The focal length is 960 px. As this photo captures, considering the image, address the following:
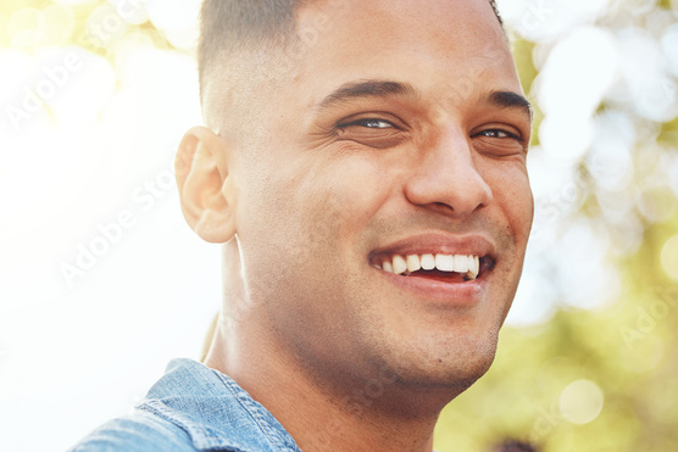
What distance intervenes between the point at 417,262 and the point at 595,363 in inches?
434

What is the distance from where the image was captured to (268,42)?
82.2 inches

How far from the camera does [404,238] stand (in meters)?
1.88

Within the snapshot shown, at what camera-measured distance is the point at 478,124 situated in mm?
2052

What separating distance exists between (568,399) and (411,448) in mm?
12138

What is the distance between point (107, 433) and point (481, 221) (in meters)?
0.85

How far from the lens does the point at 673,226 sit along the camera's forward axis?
417 inches

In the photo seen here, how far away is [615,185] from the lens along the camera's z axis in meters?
9.87

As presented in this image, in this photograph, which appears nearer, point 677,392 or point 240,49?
point 240,49

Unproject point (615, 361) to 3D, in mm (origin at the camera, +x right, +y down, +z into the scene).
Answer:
(3702, 1813, 12626)

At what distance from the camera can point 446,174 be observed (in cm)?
191

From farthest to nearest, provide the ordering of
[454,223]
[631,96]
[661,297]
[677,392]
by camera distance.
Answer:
1. [677,392]
2. [661,297]
3. [631,96]
4. [454,223]

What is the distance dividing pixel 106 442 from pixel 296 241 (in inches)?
21.9

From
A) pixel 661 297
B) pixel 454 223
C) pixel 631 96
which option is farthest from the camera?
pixel 661 297

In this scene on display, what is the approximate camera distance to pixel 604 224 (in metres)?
10.4

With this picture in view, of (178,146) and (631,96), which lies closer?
(178,146)

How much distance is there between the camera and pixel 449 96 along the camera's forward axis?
1970 mm

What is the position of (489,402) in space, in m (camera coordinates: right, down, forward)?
(2.15, 2.53, 13.54)

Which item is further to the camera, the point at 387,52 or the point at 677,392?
the point at 677,392

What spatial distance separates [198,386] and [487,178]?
2.41 ft

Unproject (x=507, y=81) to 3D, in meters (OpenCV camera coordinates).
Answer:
(0.37, -0.31, 2.08)

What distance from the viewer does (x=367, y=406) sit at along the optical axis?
195 cm

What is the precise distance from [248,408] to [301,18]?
824mm
